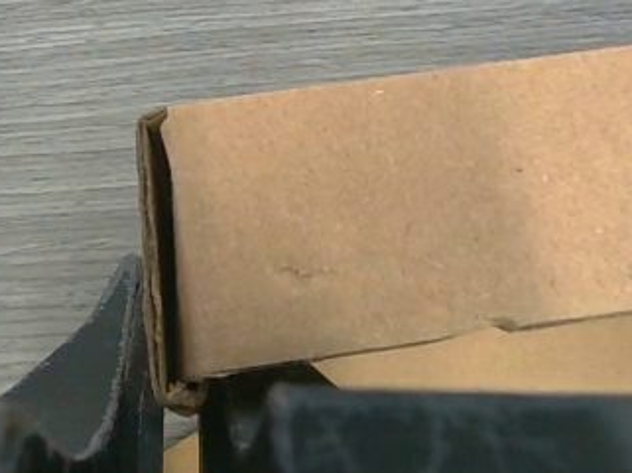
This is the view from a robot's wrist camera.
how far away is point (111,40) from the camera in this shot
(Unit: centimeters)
21.9 cm
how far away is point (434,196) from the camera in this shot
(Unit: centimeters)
9.1 cm
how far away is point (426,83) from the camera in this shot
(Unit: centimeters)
9.4 cm
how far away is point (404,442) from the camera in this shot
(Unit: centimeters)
3.5 cm
